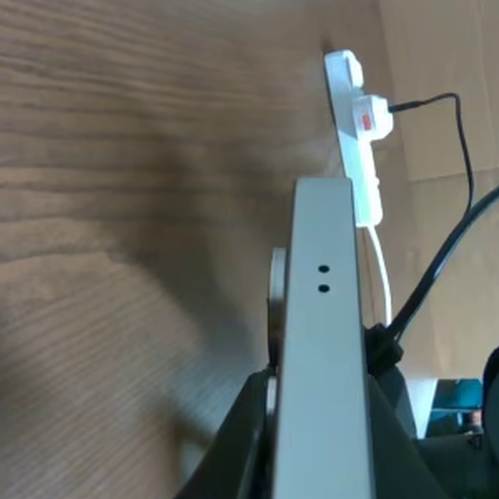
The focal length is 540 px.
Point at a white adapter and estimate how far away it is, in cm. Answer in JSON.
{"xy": [360, 110], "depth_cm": 61.5}
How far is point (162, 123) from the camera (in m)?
0.307
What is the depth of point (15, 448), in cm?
19.3
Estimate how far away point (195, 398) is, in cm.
30.3
